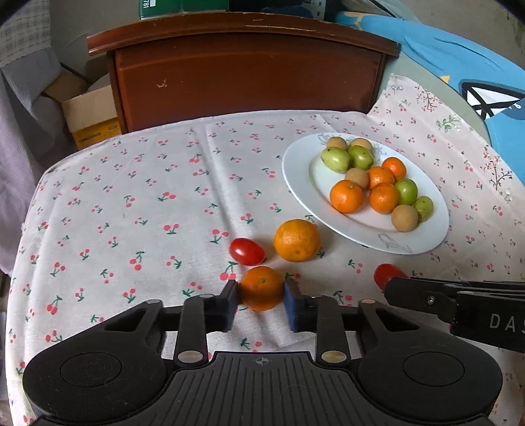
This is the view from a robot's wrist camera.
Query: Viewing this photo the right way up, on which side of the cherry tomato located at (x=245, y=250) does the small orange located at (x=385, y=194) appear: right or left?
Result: right
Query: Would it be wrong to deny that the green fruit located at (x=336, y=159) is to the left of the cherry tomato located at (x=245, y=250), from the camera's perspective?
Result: no
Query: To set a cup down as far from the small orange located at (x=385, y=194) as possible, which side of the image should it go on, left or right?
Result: left
